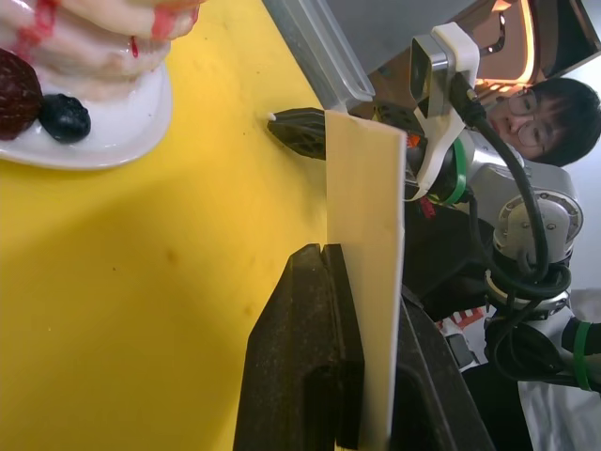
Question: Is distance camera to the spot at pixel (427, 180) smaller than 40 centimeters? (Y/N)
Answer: Y

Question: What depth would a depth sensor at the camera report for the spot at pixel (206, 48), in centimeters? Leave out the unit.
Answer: 24.3

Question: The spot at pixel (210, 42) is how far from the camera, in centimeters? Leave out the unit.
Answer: 25.4

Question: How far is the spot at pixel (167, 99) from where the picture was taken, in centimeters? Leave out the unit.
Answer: 15.5

